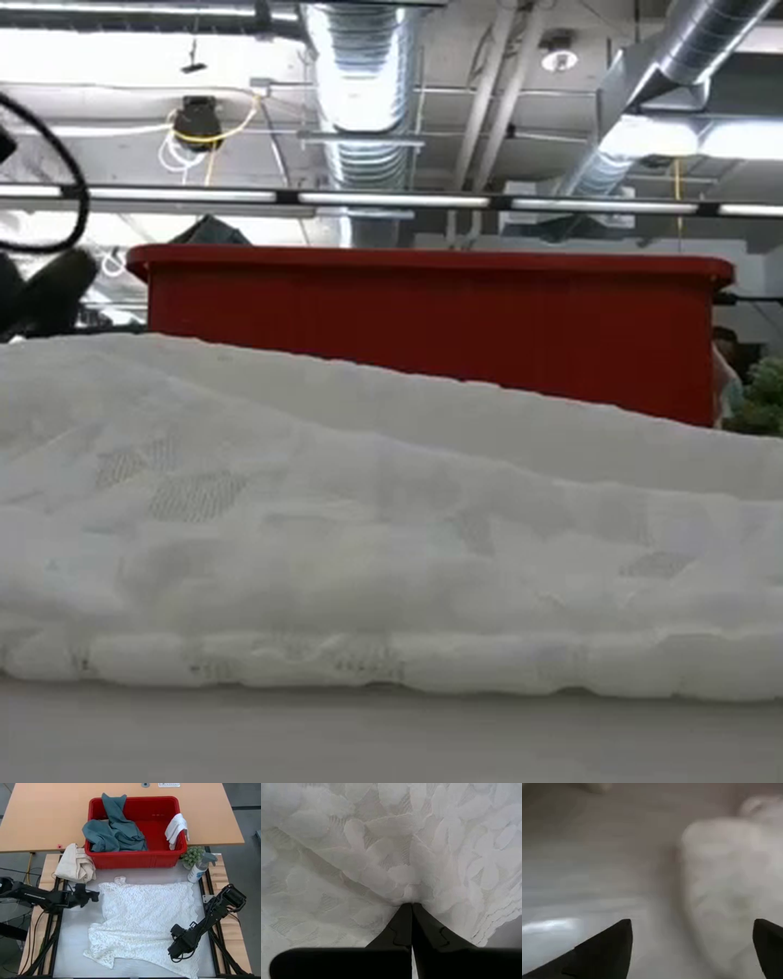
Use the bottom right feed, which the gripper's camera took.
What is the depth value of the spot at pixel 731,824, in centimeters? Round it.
18cm
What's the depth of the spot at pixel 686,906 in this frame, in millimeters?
161mm
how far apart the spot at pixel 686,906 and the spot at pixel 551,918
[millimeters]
85mm
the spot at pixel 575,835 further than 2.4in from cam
Yes
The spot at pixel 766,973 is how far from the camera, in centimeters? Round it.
9cm
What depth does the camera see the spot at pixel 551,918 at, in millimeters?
122mm
